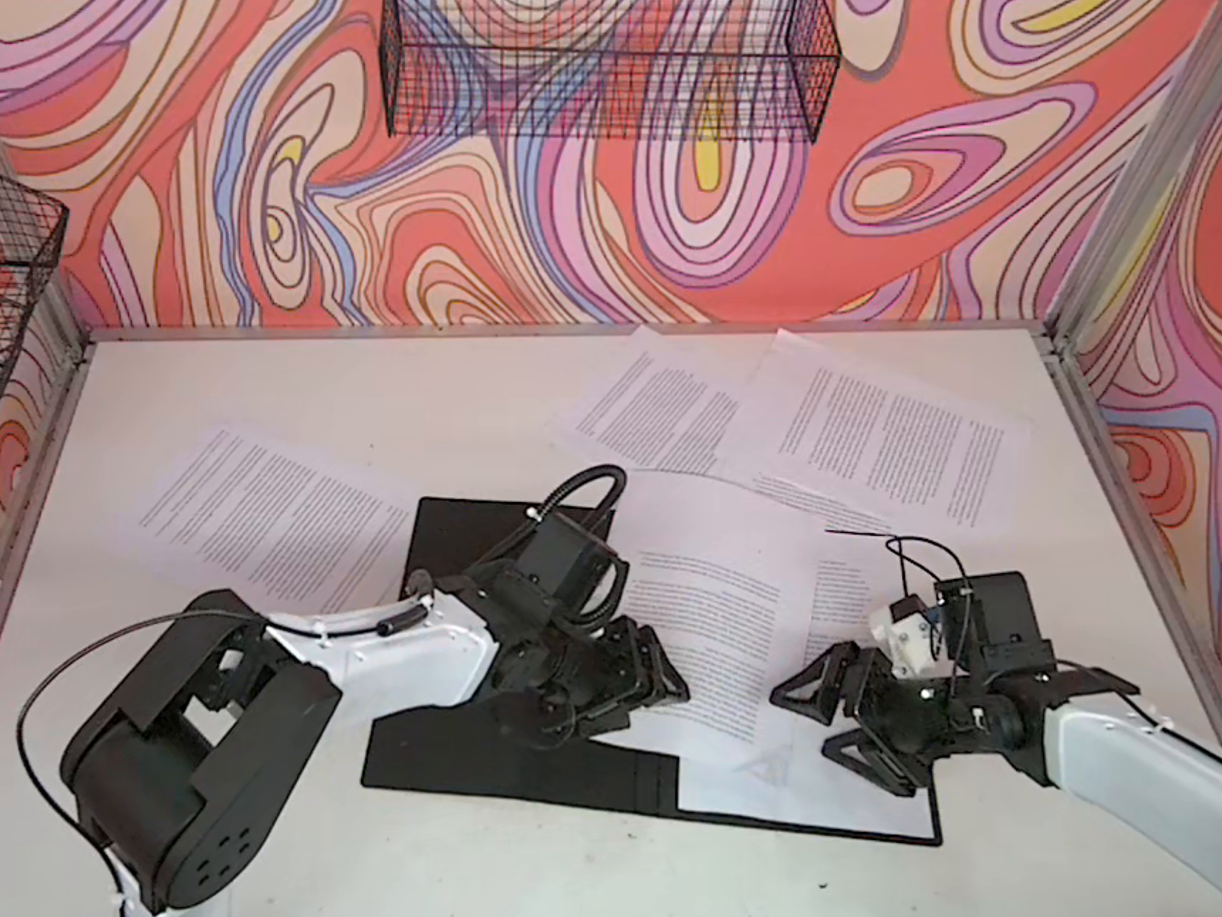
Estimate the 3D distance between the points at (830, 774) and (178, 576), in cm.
63.2
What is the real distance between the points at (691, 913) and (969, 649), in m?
0.305
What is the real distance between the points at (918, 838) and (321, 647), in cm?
56.9
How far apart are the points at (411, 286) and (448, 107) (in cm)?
24.3
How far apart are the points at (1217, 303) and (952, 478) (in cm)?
29.8
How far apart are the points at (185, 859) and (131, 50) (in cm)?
80.7
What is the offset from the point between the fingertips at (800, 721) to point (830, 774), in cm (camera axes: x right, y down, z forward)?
2.4, 4.3, -0.6
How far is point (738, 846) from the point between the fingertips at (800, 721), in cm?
11.6
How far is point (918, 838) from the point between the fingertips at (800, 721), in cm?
12.7
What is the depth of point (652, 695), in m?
0.812
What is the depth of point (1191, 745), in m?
0.560
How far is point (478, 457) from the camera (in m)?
1.118
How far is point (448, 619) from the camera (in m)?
0.654
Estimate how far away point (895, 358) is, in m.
1.240
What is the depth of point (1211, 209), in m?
1.051
